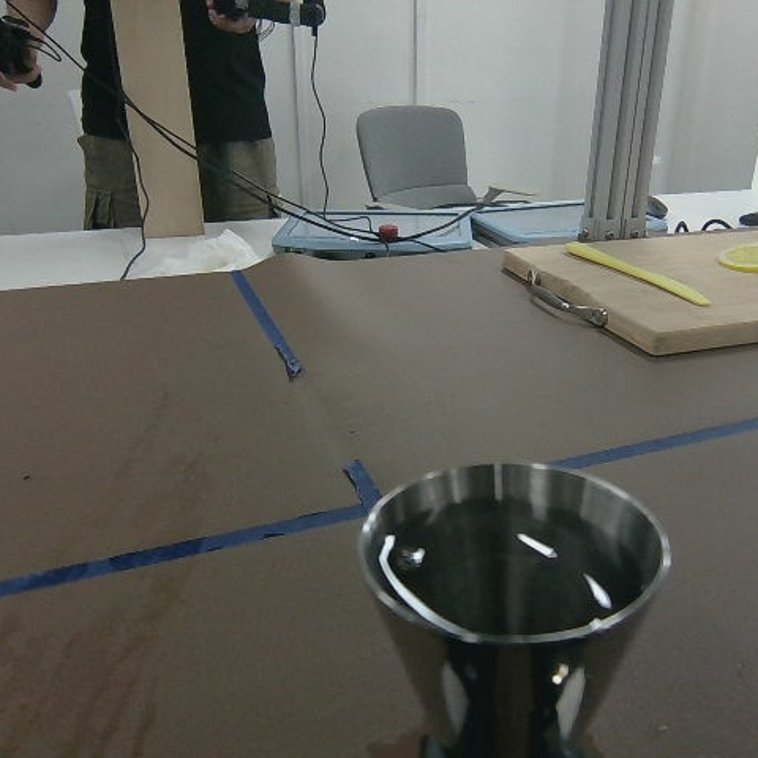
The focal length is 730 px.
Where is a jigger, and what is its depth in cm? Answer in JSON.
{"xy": [496, 551], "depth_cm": 22.0}
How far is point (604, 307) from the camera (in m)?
0.545
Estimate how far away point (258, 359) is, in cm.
48.2
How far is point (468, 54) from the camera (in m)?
2.619
